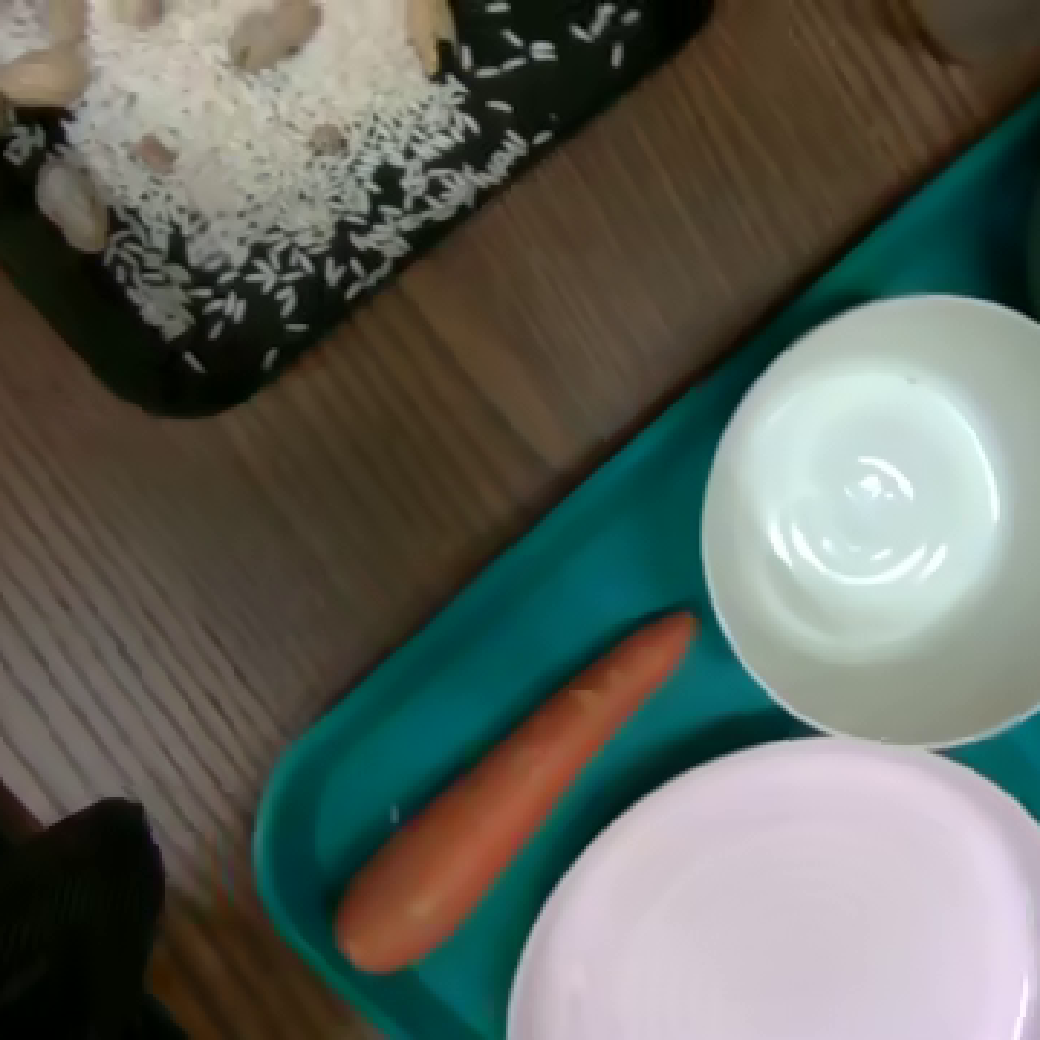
Question: Judging by the image, how wide do you think the carrot is? Answer in a sentence.
Answer: A grasp on the carrot requires a jaw opening of about 2.4 centimeters.

Question: Depth to the black tray, please. Answer in a sentence.
Answer: Looking through the camera, the black tray is about 25.9 centimeters away.

Question: How far is the carrot from me, looking through this camera? Answer in a sentence.
Answer: The camera's distance to the carrot comes out to 25.8 centimeters.

Question: If you measured the carrot with a tape, what would you get along its longest side? Tell me briefly.
Answer: The estimated length of the carrot is 13.4 centimeters.

